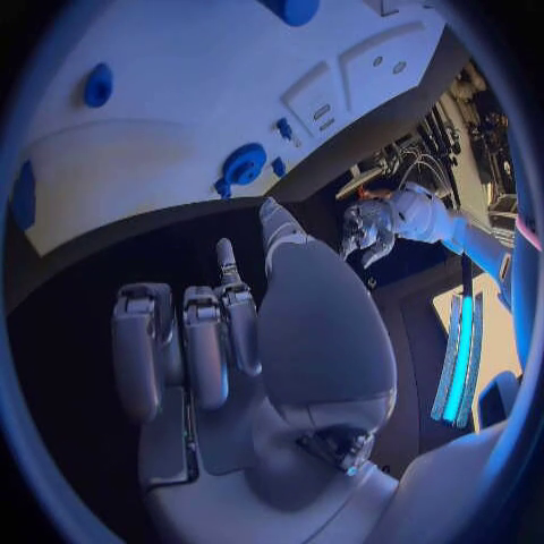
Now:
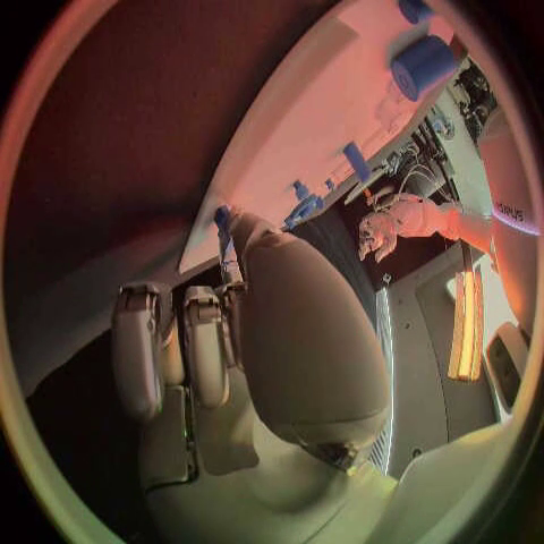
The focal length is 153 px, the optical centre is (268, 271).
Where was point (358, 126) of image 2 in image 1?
out of view
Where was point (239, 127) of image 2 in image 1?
out of view
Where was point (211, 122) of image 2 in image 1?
out of view
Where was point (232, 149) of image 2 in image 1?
out of view
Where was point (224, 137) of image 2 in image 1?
out of view
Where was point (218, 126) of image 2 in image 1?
out of view
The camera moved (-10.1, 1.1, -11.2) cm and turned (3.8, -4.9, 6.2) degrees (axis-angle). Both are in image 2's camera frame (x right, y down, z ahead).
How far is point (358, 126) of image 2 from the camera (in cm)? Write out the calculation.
Same point in image 1: out of view, so can't triangulate
Depth ~ 10.5 cm
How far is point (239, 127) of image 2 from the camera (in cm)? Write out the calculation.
Same point in image 1: out of view, so can't triangulate
Depth ~ 7.2 cm
